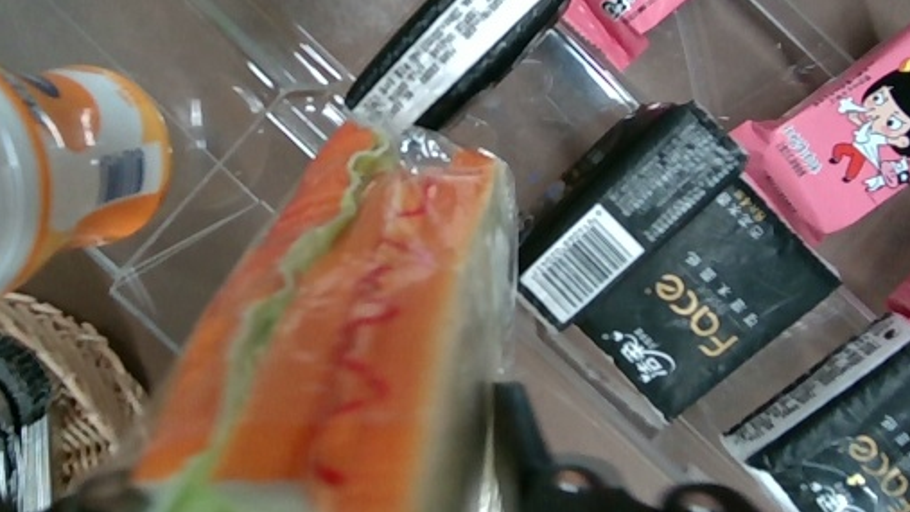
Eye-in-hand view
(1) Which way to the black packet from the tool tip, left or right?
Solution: right
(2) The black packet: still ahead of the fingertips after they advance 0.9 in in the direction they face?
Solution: Yes.
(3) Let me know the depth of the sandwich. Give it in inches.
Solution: 4.4
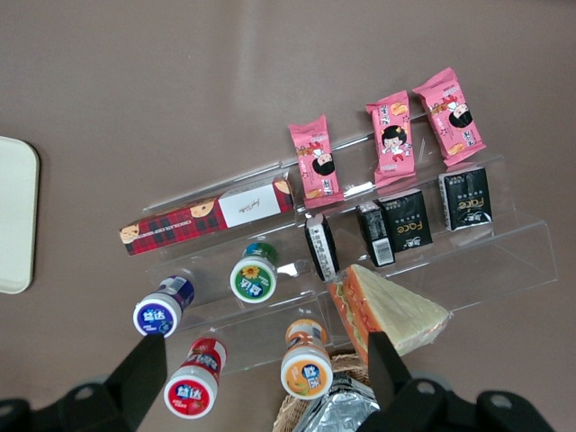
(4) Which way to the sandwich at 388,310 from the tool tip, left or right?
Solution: right
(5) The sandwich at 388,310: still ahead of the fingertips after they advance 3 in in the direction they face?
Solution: Yes.
